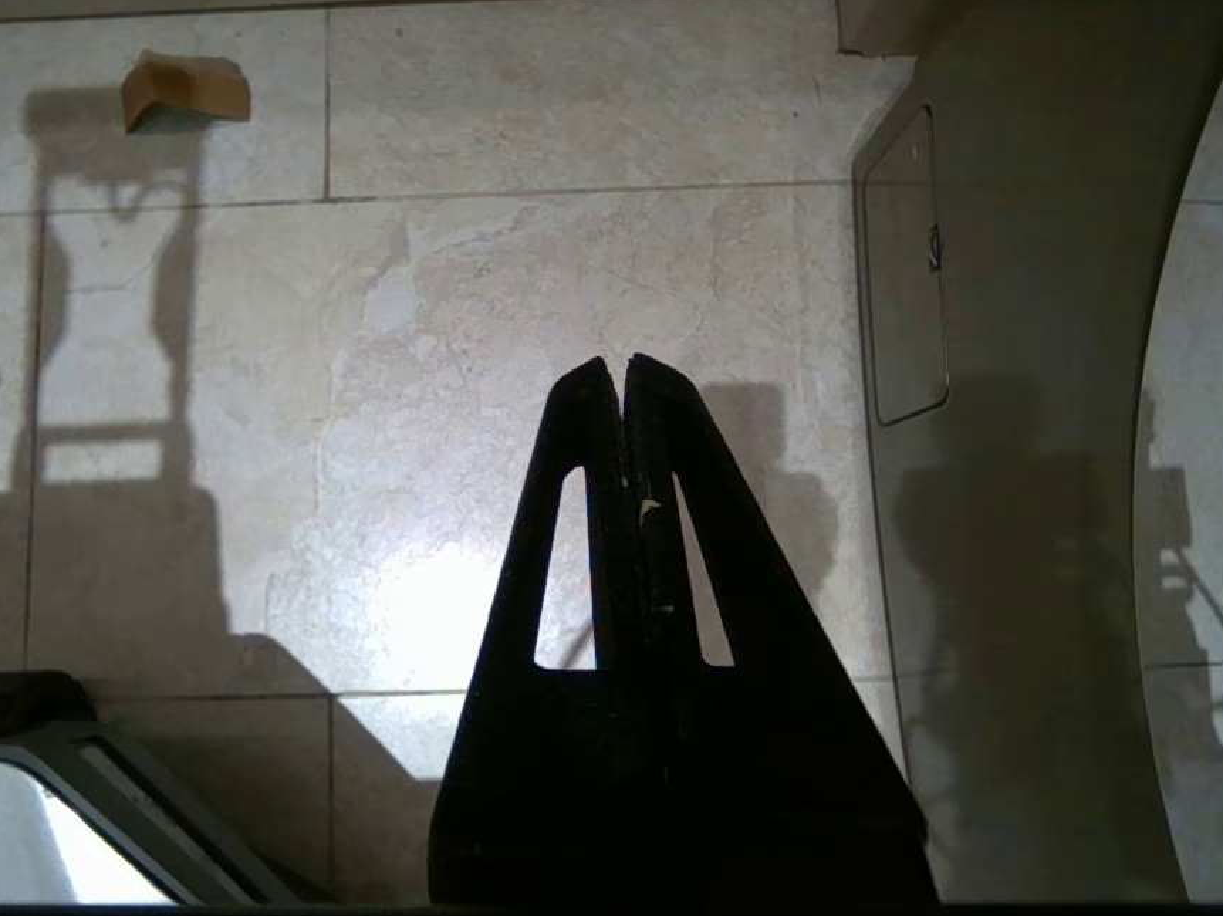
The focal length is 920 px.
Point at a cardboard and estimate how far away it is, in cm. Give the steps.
Location: (182, 83)
Edge pixels: (121, 93), (246, 79)
Size in the image = √((246 - 121)² + (93 - 79)²) = 126 px
True size ≈ 8.3 cm
Depth = focal length · true size / size in the image = 920 · 8.3 / 126 = 60.6 cm
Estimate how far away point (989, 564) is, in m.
0.430
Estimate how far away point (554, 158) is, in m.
0.633
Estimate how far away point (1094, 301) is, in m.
0.334
